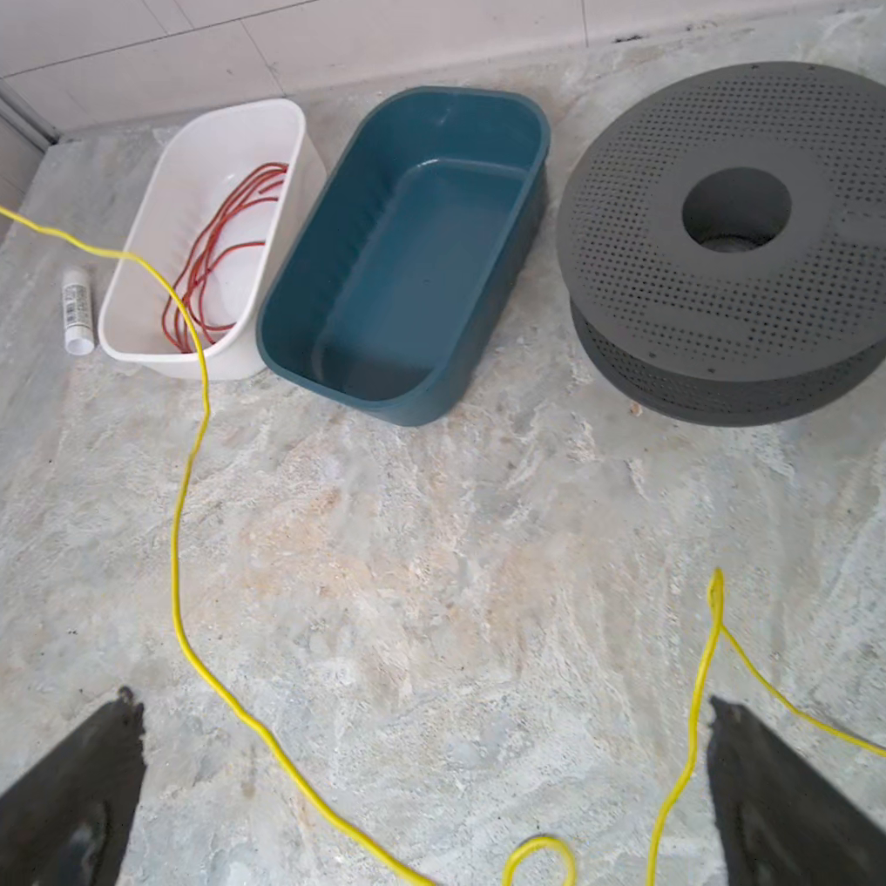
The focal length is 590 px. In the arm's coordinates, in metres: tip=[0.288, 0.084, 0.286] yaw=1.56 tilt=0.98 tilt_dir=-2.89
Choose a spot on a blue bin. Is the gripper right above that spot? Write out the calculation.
Blue bin: pixel (400, 270)
Going straight down, the gripper lands at: (591, 725)
Error right in the picture ≈ -0.111 m
Error up in the picture ≈ 0.314 m
Picture right, in the arm's axes = (cos(yaw), sin(yaw)) = (cos(1.56), sin(1.56)) = (0.011, 1.000)
Picture up, in the arm's axes = (-sin(yaw), cos(yaw)) = (-1.000, 0.011)
Move = error right * picture right + error up * picture up = -0.111 * (0.011, 1.000) + 0.314 * (-1.000, 0.011) = (-0.315, -0.108) m
Goal = tip + move = (0.288, 0.084) + (-0.315, -0.108) = (-0.027, -0.024) m
Length of the move = sqrt((-0.315)^2 + (-0.108)^2) = 0.333 m
Lined up (within 0.02 m)? 0.333 >= 0.02, so no
